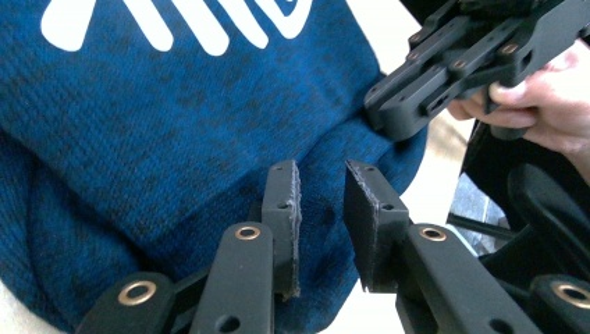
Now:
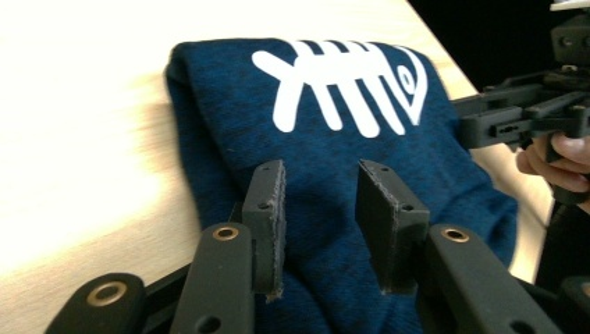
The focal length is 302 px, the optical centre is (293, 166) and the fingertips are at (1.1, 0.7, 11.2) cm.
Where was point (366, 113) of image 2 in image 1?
[211, 23]
